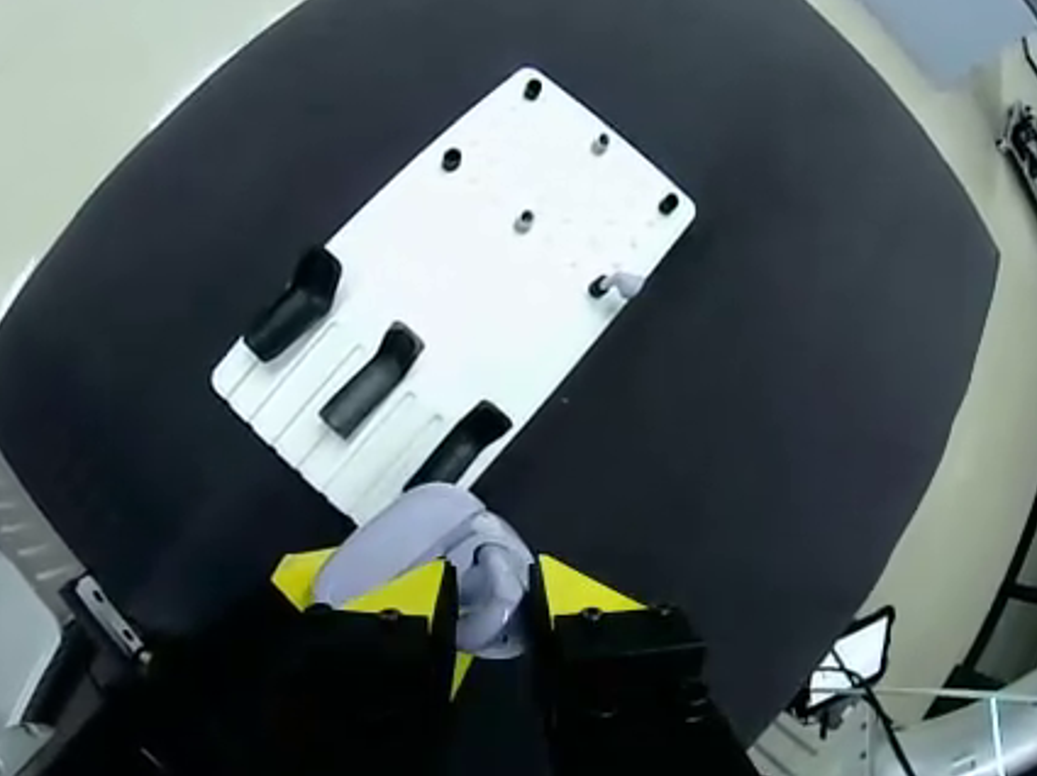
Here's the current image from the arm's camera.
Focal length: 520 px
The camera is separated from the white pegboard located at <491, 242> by 303mm.
